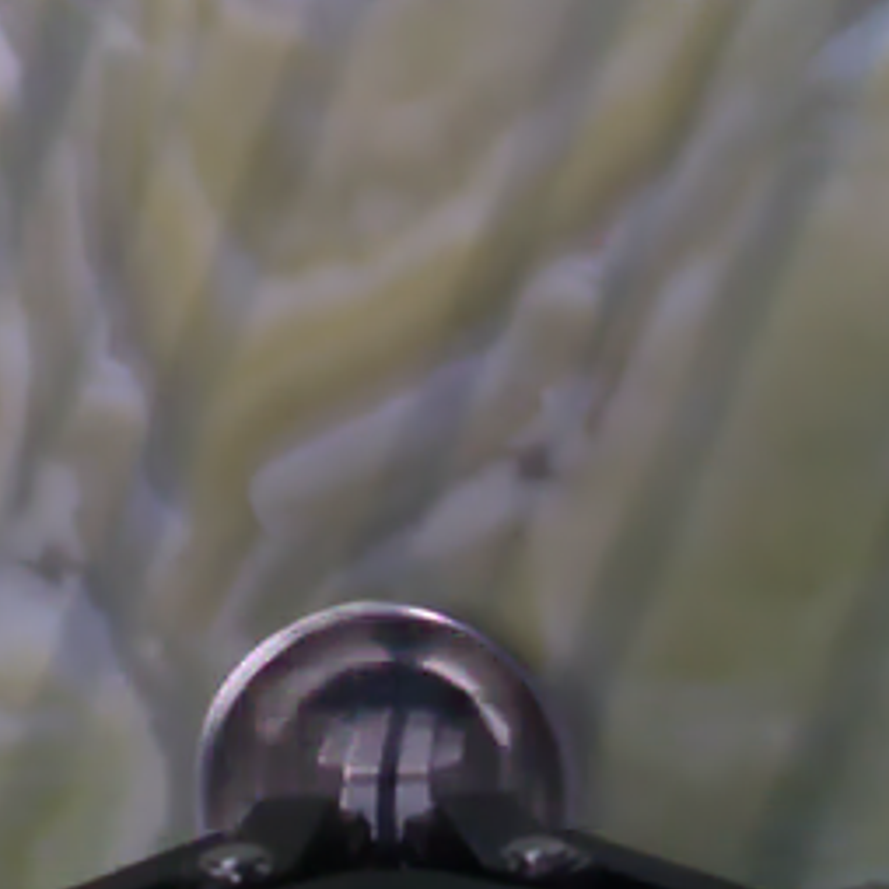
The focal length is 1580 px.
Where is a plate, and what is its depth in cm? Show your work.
Pixel: (383, 719)
Edge pixels: (204, 724), (551, 724)
Apparent size = 551 - 204 = 347 px
Physical size ~ 5.7 cm
Distance = focal length * physical size / apparent size = 1580 * 5.7 / 347 = 26.0 cm
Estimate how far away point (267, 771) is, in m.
0.256
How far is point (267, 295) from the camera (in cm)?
25.9
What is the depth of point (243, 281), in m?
0.259
